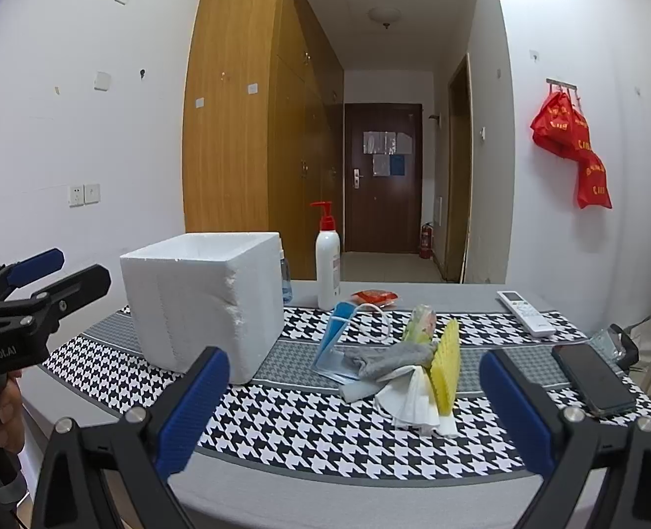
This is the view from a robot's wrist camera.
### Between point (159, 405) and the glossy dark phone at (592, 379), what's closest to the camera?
point (159, 405)

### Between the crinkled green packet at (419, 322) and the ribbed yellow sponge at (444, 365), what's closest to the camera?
ribbed yellow sponge

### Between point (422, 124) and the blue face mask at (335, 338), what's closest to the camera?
blue face mask at (335, 338)

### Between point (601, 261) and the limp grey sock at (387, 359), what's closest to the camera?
limp grey sock at (387, 359)

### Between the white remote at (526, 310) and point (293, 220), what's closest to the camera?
white remote at (526, 310)

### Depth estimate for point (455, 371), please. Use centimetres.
29.4

